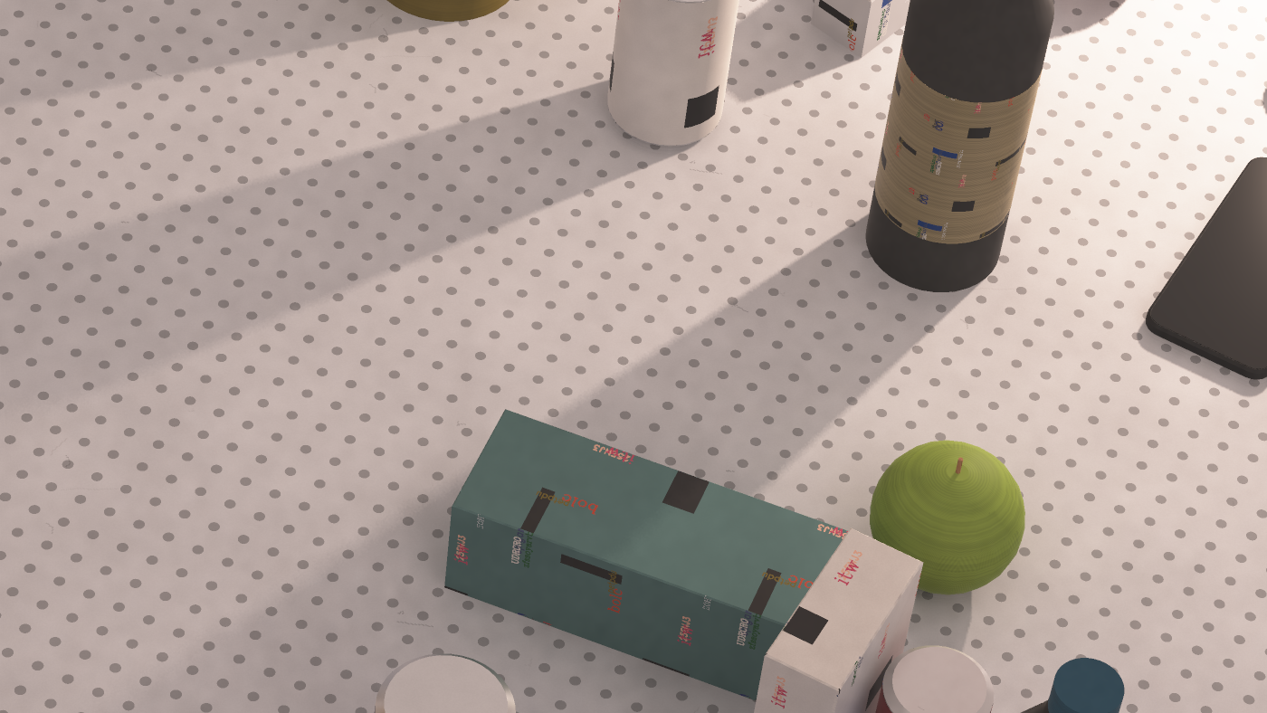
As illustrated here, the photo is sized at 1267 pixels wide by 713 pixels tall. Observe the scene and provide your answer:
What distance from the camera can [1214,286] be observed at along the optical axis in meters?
2.358

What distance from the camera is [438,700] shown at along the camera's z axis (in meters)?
1.983

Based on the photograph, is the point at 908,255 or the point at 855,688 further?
the point at 908,255

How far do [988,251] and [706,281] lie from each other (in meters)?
0.157

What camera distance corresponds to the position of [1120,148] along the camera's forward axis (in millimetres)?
2434

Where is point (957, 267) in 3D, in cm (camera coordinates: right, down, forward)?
(17.9, -4.9, 233.4)

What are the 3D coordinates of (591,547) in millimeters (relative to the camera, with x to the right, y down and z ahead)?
(-21, 96, 2120)

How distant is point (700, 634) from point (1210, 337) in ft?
1.247

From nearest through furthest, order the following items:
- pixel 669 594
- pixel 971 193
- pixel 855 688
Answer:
1. pixel 855 688
2. pixel 669 594
3. pixel 971 193

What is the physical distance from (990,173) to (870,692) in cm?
37.2

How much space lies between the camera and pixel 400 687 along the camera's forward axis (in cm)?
198.6

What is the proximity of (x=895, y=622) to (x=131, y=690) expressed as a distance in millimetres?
394

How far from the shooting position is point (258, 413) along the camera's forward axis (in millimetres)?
2247

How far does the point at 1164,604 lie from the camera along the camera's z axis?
2217 millimetres

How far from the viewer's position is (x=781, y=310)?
2.329m

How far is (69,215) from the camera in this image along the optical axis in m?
2.328

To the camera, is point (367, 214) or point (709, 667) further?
point (367, 214)
